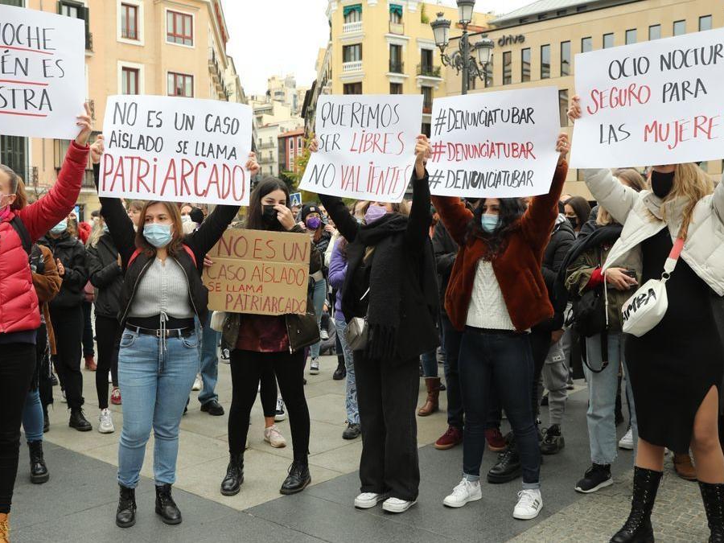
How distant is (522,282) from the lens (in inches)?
184

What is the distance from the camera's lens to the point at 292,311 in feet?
16.9

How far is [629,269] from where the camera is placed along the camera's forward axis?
4410mm

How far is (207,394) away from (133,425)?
3019mm

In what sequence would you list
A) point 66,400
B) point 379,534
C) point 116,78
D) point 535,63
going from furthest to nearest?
point 535,63
point 116,78
point 66,400
point 379,534

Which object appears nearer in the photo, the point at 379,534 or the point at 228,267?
the point at 379,534

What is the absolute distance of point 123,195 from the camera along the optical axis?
4.53m

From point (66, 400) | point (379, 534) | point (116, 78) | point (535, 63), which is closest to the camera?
point (379, 534)

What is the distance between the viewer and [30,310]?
157 inches

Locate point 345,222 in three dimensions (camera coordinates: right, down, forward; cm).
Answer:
(-11, -32, 500)

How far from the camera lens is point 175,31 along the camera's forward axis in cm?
4180

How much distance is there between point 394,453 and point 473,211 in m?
1.67

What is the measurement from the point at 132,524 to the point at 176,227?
179 centimetres

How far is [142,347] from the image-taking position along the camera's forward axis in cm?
438

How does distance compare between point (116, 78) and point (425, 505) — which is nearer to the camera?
point (425, 505)

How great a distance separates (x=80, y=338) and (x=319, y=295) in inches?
141

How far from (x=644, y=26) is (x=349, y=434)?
49.4 meters

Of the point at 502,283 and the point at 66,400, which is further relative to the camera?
the point at 66,400

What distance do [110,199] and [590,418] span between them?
3460 mm

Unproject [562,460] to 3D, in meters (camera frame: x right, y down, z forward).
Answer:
(1.52, 1.43, 5.83)

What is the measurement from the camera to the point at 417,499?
489 cm

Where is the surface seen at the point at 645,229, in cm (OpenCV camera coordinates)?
(152, -23, 417)

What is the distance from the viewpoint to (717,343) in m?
4.00
